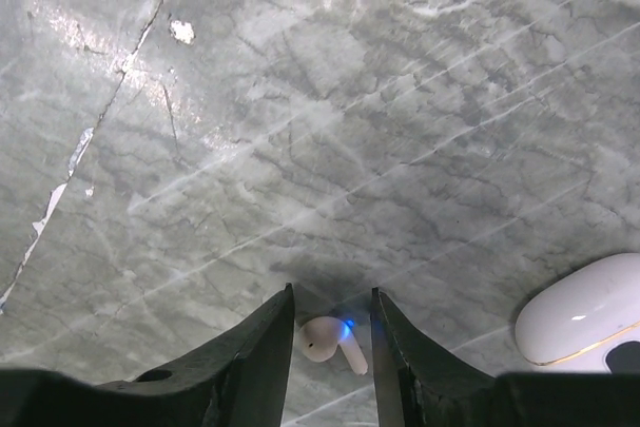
1. Should you shift left or right to be lined up with the charging case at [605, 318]?
Right.
2. Current distance from fingertips to the beige earbud? A rough figure will do. Say it as you would aloud.
One centimetre.
